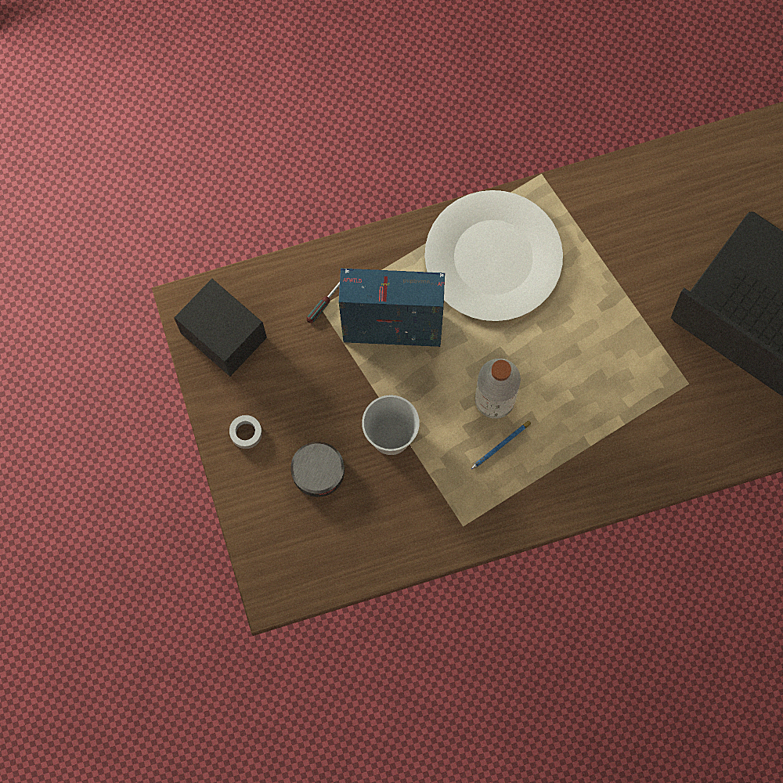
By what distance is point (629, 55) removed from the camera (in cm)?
364.9

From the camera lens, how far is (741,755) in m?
3.272

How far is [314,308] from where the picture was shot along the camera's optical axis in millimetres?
2782

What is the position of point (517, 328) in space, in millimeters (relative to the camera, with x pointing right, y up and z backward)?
(208, 104, -2784)

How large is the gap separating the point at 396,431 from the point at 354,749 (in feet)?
2.737

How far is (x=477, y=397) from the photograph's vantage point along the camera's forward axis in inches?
106.44

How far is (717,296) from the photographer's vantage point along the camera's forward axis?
2.784 m

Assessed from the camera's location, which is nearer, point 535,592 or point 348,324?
point 348,324

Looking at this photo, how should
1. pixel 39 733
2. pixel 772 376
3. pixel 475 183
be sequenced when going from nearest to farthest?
pixel 772 376, pixel 39 733, pixel 475 183

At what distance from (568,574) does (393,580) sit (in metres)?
0.770

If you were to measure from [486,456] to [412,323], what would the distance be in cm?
25.1

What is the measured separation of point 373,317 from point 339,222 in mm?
952

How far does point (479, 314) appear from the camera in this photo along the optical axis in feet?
9.109

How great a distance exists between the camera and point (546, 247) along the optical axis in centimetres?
280.8

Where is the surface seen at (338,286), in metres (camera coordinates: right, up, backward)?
(-0.087, 0.174, -2.795)

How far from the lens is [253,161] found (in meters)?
3.591

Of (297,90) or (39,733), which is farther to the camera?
(297,90)

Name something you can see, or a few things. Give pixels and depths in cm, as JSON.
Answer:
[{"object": "can", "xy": [317, 469], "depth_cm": 269.0}, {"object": "plate", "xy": [495, 254], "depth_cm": 281.3}]
